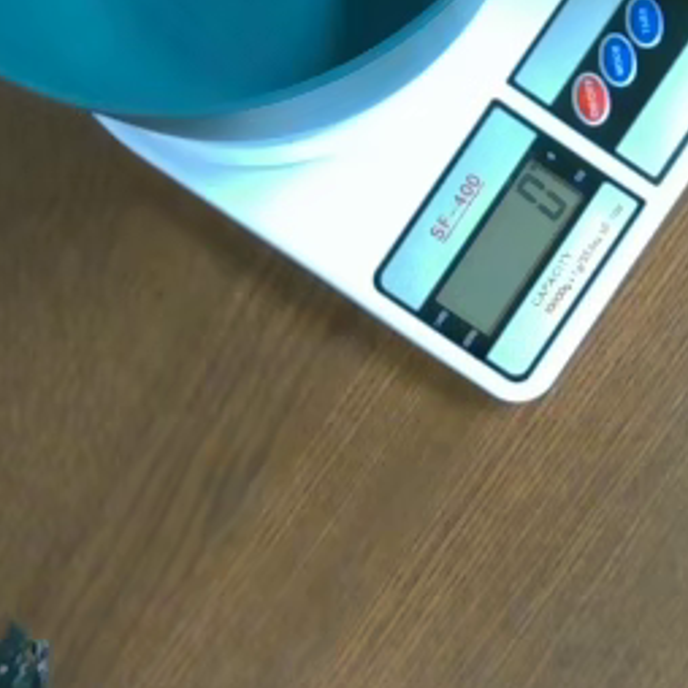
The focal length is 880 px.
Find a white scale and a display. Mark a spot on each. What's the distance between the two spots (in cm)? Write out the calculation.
White scale: pixel (469, 204), depth ≈ 26.6 cm
Display: pixel (510, 245), depth ≈ 26.6 cm
Offset in the image plane ≈ 1.7 cm
Depth offset = 26.6 − 26.6 = 0.0 cm
Total distance = √(offset in the image plane² + depth offset²) = √(1.7² + 0.0²) = 1.7 cm
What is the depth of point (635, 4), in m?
0.267
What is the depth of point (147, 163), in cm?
29.6
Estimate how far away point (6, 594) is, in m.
0.289
